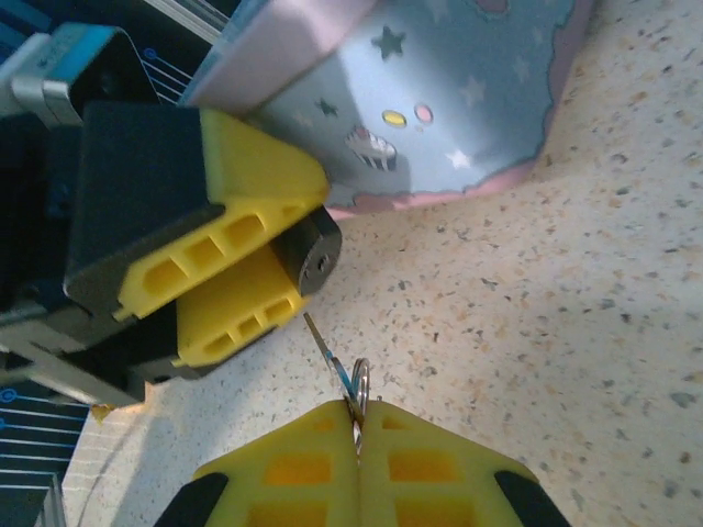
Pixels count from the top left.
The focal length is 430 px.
How far is the speckled table located at (x=549, y=329) from where the picture was taken?
[a] 11.8cm
[b] 5.3cm
[c] 7.9cm
[d] 3.6cm
Answer:
[a]
how far is the pale blue cartoon tin located at (x=439, y=121) from the speckled table located at (x=549, y=329) in real life
[a] 3.3cm
[b] 6.4cm
Answer:
[b]
How far back from the lens is the pale blue cartoon tin located at (x=439, y=121)?
[a] 10.3cm
[b] 14.4cm
[c] 20.3cm
Answer:
[a]
Distance from camera: which is greater, the spot at pixel (x=445, y=388) or the spot at pixel (x=361, y=238)?
[a] the spot at pixel (x=445, y=388)
[b] the spot at pixel (x=361, y=238)
Answer:
[b]
Does the spot at pixel (x=93, y=451) appear closer to the camera than the tiny dark padlock located at (x=310, y=259) in this picture?
[a] No
[b] Yes
Answer:
[a]
Depth to the spot at pixel (x=378, y=269), please.
[a] 30.5cm
[b] 18.6cm
Answer:
[b]
I want to know how far the spot at pixel (x=87, y=116) is from the camera.
[a] 2.6cm
[b] 11.5cm
[c] 5.5cm
Answer:
[b]
